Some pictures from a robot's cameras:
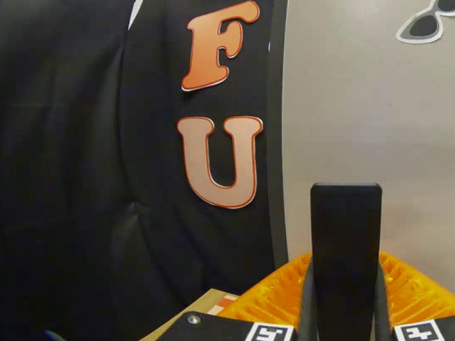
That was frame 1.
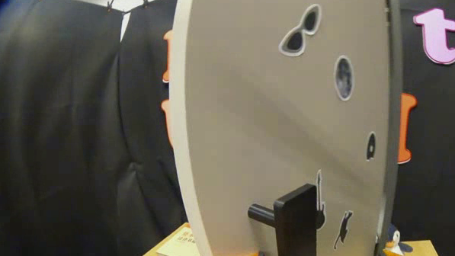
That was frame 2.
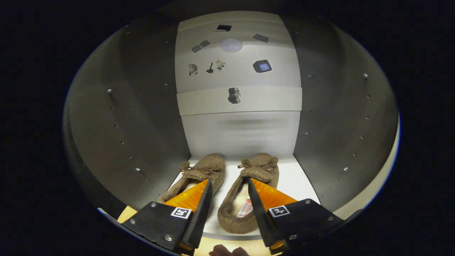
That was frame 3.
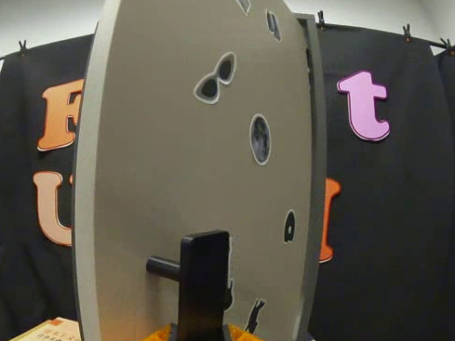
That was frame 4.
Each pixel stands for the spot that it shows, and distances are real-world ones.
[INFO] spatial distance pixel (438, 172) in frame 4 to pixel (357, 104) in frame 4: 0.360 m
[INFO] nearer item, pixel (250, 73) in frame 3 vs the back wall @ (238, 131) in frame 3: Pixel (250, 73) in frame 3
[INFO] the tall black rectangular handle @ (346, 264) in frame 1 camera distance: 0.103 m
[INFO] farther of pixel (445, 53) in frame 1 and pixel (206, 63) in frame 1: Pixel (206, 63) in frame 1
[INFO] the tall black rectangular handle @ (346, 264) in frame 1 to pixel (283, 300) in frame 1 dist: 0.033 m
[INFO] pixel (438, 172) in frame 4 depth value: 0.805 m
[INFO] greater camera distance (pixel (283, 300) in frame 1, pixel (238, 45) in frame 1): Pixel (238, 45) in frame 1
